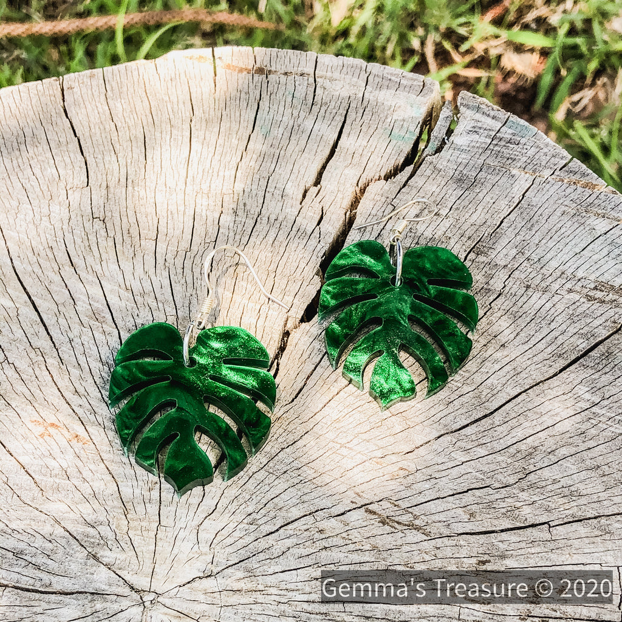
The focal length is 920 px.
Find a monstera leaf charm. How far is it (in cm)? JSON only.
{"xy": [396, 314], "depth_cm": 21.6}
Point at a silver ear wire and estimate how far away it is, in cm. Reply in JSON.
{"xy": [212, 299], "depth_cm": 21.3}
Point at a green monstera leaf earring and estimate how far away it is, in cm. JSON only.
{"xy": [191, 393], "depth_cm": 20.1}
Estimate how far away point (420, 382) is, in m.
0.207
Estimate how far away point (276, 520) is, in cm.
18.8
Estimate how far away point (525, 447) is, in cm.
19.5
